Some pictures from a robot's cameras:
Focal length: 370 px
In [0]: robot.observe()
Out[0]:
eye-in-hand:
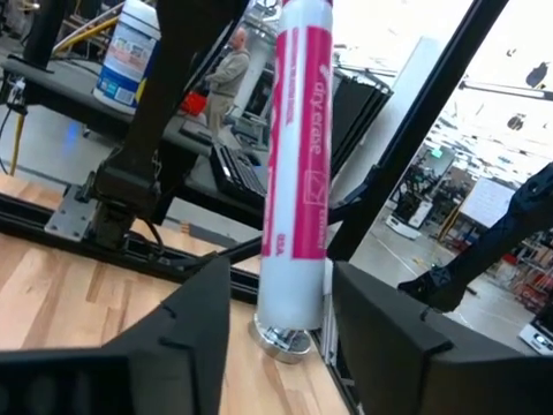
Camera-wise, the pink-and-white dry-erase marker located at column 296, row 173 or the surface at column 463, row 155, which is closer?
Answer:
the pink-and-white dry-erase marker located at column 296, row 173
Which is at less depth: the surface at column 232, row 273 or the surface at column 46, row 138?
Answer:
the surface at column 232, row 273
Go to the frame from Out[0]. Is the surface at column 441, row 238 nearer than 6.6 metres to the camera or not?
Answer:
yes
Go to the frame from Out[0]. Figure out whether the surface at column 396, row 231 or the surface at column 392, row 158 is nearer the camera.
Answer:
the surface at column 392, row 158
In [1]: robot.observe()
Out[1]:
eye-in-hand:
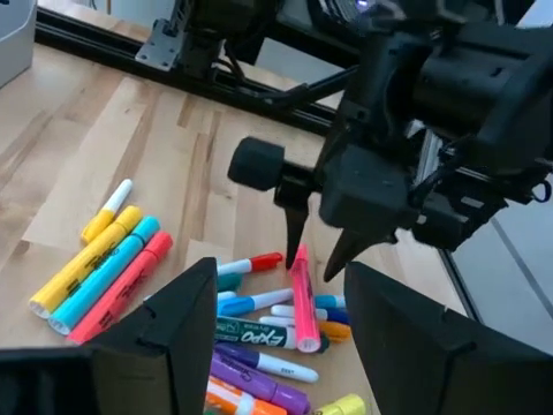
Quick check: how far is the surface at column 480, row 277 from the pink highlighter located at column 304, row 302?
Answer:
2.00 metres
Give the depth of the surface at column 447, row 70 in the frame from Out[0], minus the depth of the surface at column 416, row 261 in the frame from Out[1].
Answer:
0.09 metres
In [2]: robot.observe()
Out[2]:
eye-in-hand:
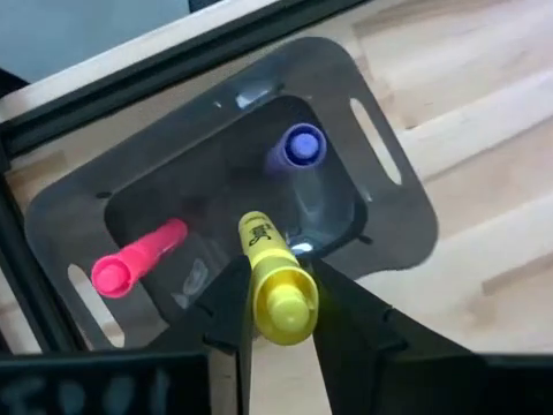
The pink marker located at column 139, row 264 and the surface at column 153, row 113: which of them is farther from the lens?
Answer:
the surface at column 153, row 113
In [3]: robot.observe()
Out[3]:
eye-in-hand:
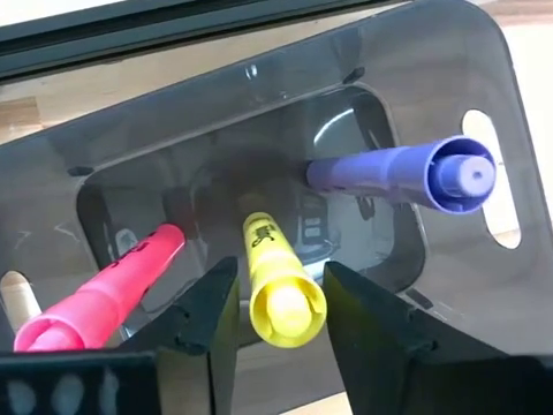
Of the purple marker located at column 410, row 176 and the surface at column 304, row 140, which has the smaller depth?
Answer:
the purple marker located at column 410, row 176
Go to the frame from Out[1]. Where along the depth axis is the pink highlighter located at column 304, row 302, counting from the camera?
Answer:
0.31 metres
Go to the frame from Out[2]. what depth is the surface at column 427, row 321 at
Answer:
0.30 metres
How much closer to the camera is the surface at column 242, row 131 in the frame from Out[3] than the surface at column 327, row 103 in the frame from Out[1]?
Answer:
0.47 metres
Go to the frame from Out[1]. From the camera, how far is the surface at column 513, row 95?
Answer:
0.20 metres
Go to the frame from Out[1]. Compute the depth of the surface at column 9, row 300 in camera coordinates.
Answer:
0.24 metres
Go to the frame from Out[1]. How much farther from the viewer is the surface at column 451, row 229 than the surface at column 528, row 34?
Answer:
0.08 metres
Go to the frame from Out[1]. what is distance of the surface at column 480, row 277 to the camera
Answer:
1.99 metres
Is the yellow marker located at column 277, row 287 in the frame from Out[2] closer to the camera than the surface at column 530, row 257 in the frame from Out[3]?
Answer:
yes
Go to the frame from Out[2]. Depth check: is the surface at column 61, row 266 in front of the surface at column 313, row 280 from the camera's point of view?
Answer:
no
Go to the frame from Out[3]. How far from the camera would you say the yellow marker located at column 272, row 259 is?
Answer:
0.10 metres
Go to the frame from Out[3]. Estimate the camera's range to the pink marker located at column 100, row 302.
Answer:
0.10 metres
